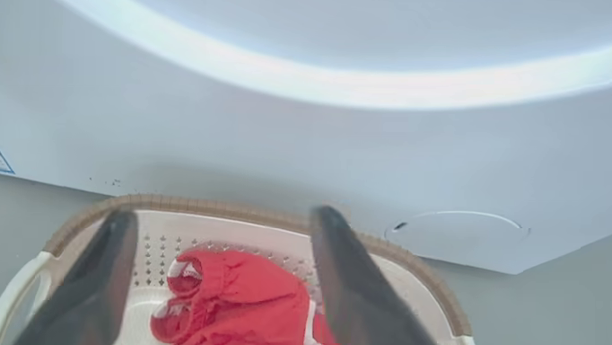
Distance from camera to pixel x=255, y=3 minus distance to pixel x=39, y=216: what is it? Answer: -16.9 centimeters, approximately.
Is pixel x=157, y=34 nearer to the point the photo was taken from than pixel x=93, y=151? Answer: Yes
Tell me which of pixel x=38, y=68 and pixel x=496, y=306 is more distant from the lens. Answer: Probably pixel x=496, y=306.
